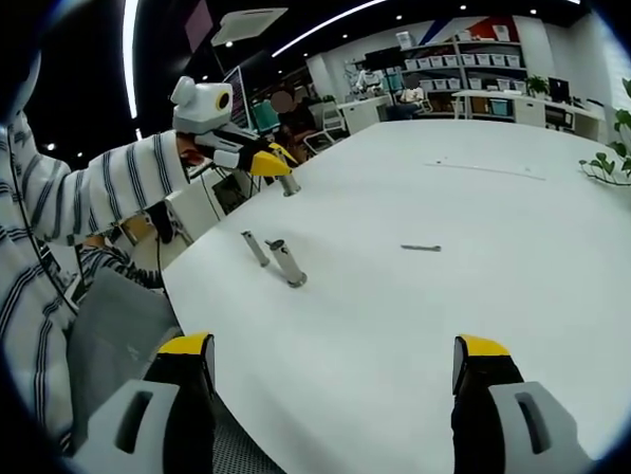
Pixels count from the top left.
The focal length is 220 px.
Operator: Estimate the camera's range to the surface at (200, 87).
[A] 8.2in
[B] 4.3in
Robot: A
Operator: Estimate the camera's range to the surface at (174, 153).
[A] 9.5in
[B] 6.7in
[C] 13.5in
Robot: A
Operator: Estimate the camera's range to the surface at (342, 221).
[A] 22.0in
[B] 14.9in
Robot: B
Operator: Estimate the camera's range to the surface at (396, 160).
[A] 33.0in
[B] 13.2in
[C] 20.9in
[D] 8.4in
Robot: C
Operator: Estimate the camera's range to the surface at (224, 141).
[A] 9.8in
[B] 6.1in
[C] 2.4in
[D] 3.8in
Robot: A
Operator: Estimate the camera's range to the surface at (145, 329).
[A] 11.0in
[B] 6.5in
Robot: A
